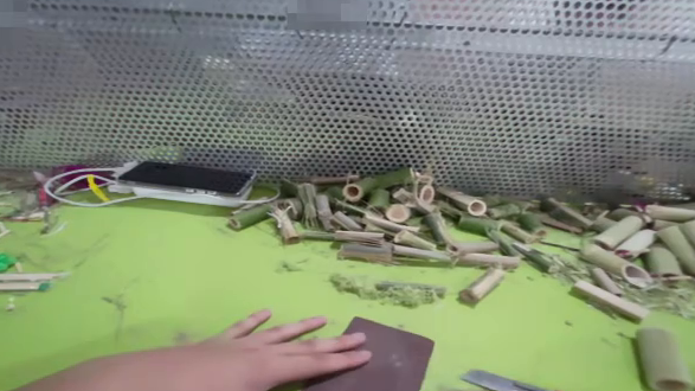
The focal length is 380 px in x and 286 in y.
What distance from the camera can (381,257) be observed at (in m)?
0.410

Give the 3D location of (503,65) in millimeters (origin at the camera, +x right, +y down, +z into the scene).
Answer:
(229, -250, 627)

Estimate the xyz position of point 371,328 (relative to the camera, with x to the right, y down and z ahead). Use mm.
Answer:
(21, 156, 315)

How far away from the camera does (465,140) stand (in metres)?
0.622

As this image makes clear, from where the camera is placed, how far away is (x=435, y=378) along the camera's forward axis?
269 mm

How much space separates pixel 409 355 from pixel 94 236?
0.387 meters

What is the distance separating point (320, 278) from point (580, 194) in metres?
0.519

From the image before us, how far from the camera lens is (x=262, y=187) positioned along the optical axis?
0.575 meters

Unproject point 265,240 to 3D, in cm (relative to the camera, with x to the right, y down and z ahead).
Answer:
(-9.9, 7.3, 44.2)

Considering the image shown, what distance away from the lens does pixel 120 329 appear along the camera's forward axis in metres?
0.286

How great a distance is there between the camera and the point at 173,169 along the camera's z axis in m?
0.702

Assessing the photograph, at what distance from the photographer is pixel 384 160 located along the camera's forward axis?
0.587 m

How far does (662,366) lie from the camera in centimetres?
28.0

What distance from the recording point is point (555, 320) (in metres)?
0.346
